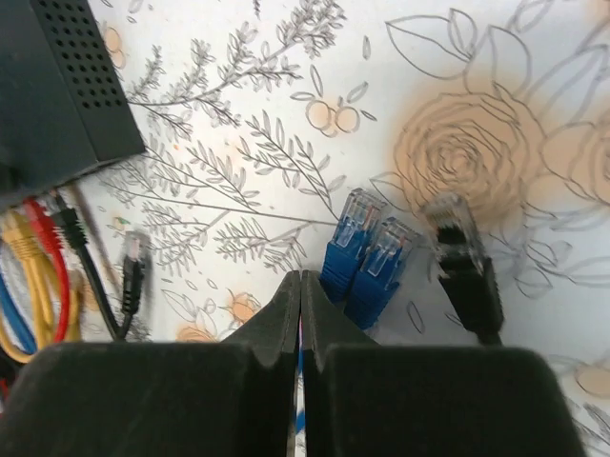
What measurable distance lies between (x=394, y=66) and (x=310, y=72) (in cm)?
2.8

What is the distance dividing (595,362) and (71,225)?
0.796ft

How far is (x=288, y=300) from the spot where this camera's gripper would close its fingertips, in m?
0.041

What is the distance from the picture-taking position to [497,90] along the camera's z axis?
98mm

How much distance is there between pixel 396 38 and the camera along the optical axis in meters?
0.106

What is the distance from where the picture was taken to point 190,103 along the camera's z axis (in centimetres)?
15.2

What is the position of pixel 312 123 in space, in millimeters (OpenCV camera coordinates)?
(2, -37, 128)

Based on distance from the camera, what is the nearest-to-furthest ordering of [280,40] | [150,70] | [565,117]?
[565,117] → [280,40] → [150,70]

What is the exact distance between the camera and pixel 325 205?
136 millimetres

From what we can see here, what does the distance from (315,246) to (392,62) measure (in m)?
0.069

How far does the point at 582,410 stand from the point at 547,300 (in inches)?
1.54

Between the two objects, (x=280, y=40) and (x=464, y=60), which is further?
(x=280, y=40)

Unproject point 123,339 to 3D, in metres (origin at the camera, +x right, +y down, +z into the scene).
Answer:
(-0.109, 0.064, 0.223)

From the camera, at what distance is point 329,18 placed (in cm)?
11.3

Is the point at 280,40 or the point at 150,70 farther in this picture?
the point at 150,70

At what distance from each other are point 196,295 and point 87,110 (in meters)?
0.098

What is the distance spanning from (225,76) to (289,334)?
10.1 centimetres

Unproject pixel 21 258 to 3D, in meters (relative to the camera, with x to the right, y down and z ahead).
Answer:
(-0.188, 0.017, 0.246)

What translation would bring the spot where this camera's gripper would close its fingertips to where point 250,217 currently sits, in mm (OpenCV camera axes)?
(-22, -25, 7)

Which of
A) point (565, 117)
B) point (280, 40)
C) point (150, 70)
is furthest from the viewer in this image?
point (150, 70)

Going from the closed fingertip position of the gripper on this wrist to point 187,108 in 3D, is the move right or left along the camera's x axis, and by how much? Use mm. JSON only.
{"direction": "left", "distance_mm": 47}

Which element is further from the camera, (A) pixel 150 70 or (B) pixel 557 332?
(A) pixel 150 70

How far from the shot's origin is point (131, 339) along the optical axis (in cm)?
24.4

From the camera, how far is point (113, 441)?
1.14 inches

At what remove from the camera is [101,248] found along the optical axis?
0.225 metres

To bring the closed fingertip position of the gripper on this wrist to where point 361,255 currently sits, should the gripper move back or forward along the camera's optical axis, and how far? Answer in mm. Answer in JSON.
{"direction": "back", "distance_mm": 21}

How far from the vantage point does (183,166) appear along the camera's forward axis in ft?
0.544
